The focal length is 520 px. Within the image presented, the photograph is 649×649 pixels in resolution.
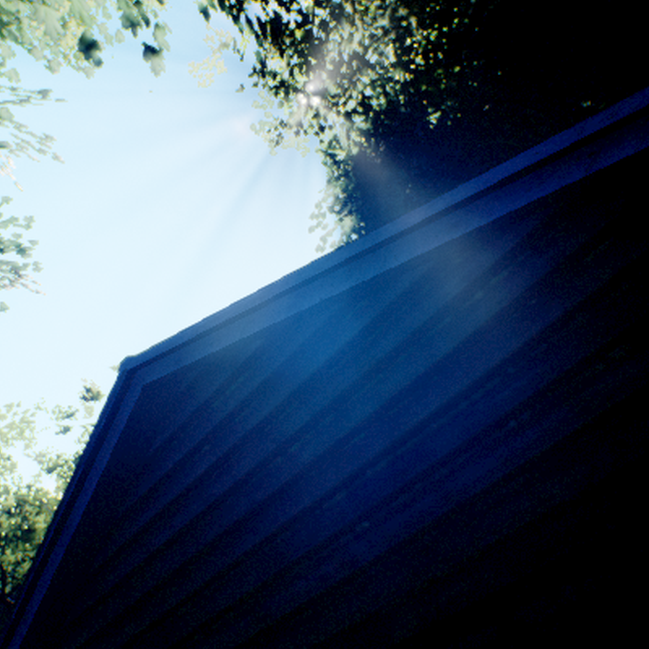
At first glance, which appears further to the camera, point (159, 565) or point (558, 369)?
point (159, 565)

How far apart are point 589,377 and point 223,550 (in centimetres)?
275

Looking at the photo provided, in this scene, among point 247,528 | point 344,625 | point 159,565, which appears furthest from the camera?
point 159,565

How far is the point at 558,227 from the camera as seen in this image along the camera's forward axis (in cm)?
292

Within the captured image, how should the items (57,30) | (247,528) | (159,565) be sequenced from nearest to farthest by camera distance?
1. (247,528)
2. (159,565)
3. (57,30)

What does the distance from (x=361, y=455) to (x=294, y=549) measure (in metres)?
0.84

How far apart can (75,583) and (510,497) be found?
399 cm

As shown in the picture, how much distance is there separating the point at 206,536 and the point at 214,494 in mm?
333

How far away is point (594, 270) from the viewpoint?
2.81m

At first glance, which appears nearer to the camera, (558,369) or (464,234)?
(464,234)

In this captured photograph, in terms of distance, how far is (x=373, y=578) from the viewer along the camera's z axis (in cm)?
322

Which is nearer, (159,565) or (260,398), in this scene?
(260,398)

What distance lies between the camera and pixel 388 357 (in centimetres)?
333

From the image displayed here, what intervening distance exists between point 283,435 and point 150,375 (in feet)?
3.54

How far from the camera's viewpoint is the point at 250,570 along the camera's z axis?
370 cm

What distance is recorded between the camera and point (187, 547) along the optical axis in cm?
404

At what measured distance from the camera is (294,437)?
3.63m

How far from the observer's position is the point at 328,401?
11.6 feet

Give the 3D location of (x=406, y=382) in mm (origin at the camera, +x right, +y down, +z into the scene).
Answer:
(486, 355, 3257)

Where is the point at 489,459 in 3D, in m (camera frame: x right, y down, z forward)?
(0.88, 0.74, 2.96)

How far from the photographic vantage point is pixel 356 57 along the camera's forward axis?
9689 millimetres

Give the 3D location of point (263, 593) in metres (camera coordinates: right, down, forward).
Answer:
(-0.43, 1.89, 3.62)

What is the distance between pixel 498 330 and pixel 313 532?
1760mm
